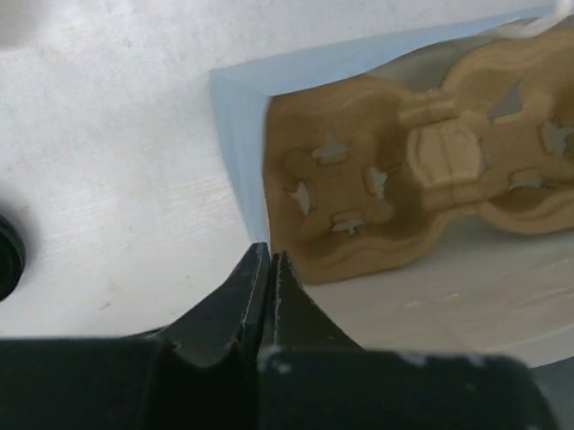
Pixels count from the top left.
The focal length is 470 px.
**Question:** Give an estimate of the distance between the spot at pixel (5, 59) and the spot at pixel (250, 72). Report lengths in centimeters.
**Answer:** Best guess: 18 centimeters.

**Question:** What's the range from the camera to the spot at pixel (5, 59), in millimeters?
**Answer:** It's 339 millimeters away.

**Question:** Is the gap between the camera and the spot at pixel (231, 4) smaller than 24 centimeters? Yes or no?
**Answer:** No.

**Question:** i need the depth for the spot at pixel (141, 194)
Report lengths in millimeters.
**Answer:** 391 millimeters or so.

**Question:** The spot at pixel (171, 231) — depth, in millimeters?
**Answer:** Approximately 406 millimeters.

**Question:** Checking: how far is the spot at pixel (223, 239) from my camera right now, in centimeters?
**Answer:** The camera is 42 centimeters from the spot at pixel (223, 239).

